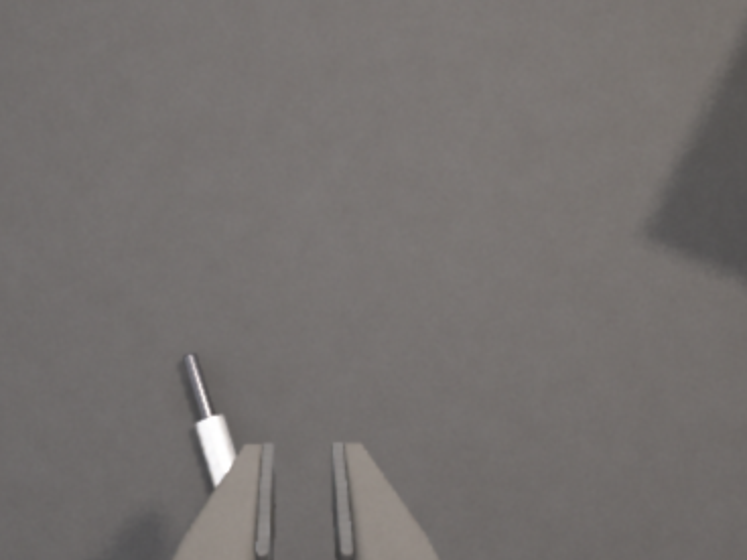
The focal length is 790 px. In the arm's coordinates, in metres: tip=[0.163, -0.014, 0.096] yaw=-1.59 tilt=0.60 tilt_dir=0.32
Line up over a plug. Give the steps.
Plug: pixel (210, 425)
Where the gripper would land, going straight down: (358, 452)
Offset right in the image ≈ -0.036 m
Offset up in the image ≈ 0.007 m
Image right, in the arm's axes = (cos(yaw), sin(yaw)) = (cos(-1.59), sin(-1.59)) = (-0.019, -1.000)
Image up, in the arm's axes = (-sin(yaw), cos(yaw)) = (1.000, -0.019)
Move = offset right · image right + offset up · image up = -0.036 · (-0.019, -1.000) + 0.007 · (1.000, -0.019) = (0.008, 0.036) m
New position = tip + move = (0.163, -0.014) + (0.008, 0.036) = (0.171, 0.022) m
Length of the move = √(0.008² + 0.036²) = 0.037 m
Lined up already (within 0.02 m)? 0.037 ≥ 0.02, so no
